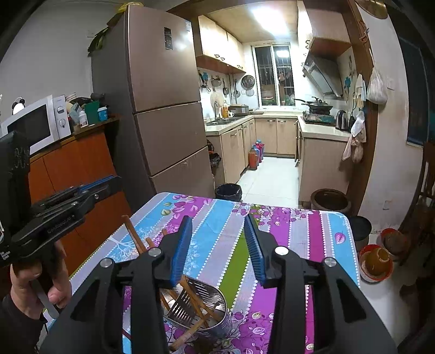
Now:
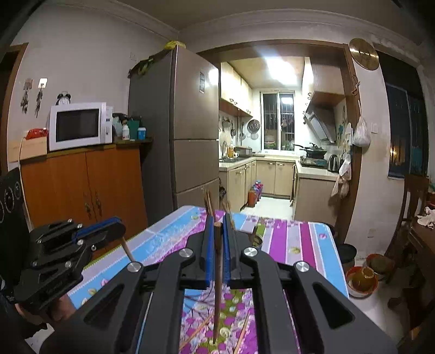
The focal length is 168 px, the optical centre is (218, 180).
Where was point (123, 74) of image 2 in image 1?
[82, 55]
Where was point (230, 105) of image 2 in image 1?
[218, 62]
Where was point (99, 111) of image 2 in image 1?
[47, 107]
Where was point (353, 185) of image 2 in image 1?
[368, 148]
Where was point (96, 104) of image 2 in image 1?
[42, 101]
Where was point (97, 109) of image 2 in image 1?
[44, 106]
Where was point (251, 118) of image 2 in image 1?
[245, 73]
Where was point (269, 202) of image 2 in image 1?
[272, 162]
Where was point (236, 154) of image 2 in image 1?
[231, 113]
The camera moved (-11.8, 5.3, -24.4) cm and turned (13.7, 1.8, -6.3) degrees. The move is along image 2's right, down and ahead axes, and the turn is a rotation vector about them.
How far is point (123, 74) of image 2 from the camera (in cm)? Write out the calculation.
Match in image 1: (82, 55)
Lens distortion: too large to triangulate
Estimated depth ≈ 109.4 cm
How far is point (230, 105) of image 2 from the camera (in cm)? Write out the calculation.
Match in image 1: (218, 62)
Lens distortion: too large to triangulate
Estimated depth ≈ 241.7 cm
